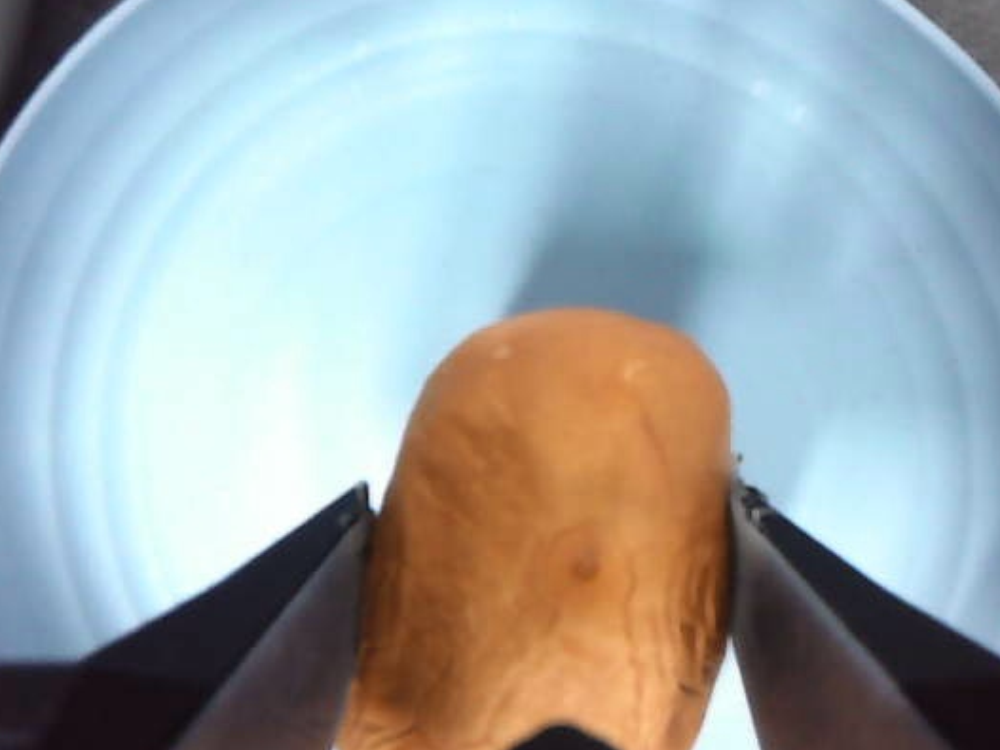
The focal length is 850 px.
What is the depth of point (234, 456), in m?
0.17
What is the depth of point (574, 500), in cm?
10.9
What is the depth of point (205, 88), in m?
0.15
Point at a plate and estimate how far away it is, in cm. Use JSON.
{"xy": [395, 120], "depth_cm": 15.2}
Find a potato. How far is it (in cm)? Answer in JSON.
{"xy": [547, 576], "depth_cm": 10.6}
